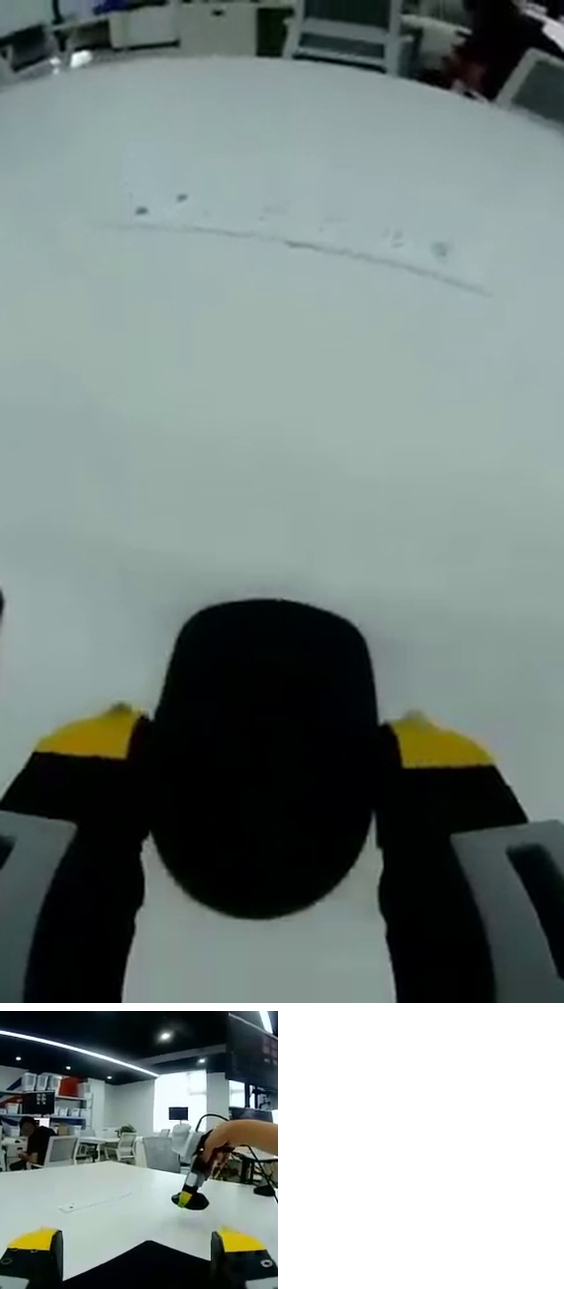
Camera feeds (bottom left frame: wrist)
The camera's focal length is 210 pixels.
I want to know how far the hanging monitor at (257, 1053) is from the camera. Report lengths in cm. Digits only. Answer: 89.4
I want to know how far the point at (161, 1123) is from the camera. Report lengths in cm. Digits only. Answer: 615.4
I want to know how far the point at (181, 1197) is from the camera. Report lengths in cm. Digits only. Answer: 56.7
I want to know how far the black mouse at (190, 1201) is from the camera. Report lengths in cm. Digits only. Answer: 55.5
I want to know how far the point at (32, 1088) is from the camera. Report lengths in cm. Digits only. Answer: 446.8
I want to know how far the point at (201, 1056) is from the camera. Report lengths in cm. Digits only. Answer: 466.0
